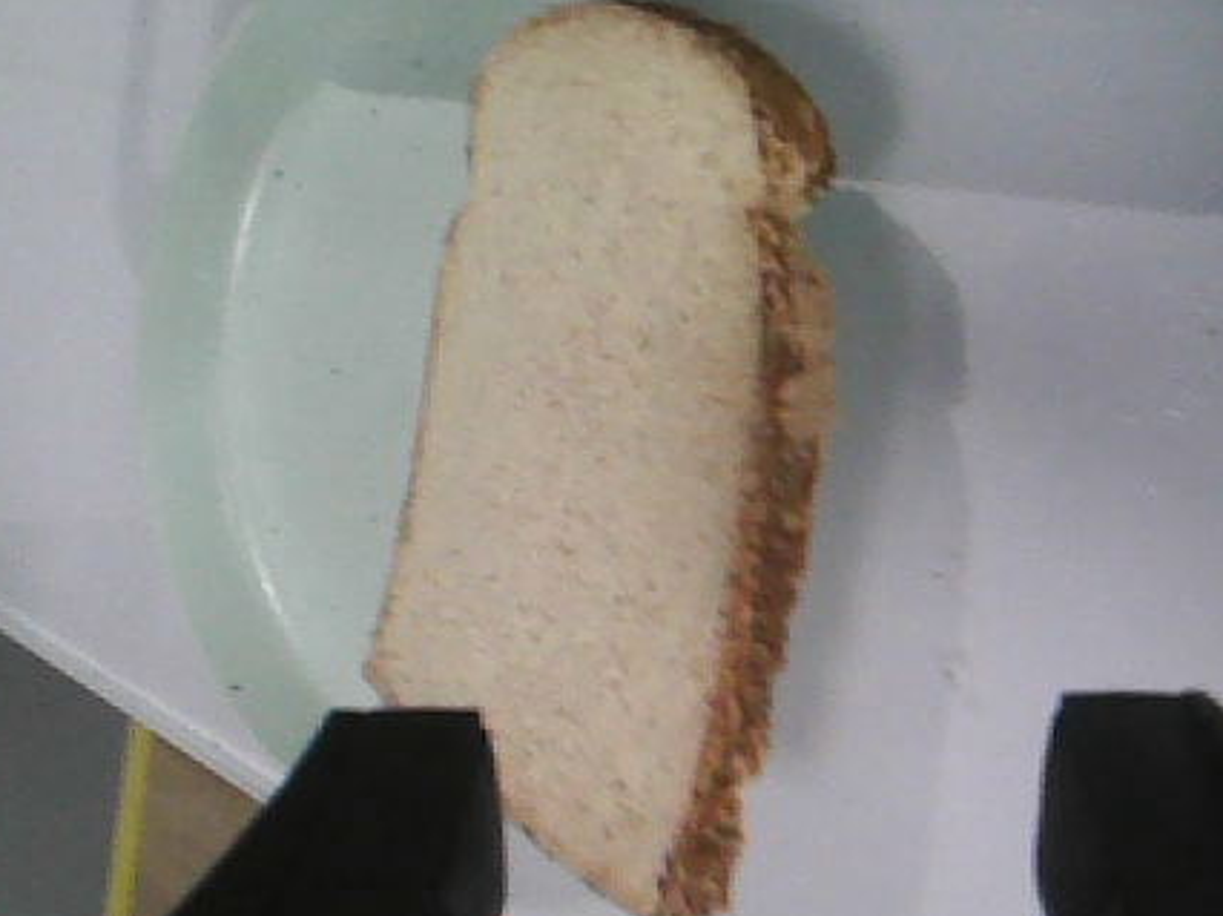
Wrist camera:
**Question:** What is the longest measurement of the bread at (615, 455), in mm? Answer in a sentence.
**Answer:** In the real world, the longest dimension of the bread at (615, 455) is about 136 mm.

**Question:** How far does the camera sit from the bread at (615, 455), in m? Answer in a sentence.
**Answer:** The bread at (615, 455) appears at a camera distance of 0.231 m.

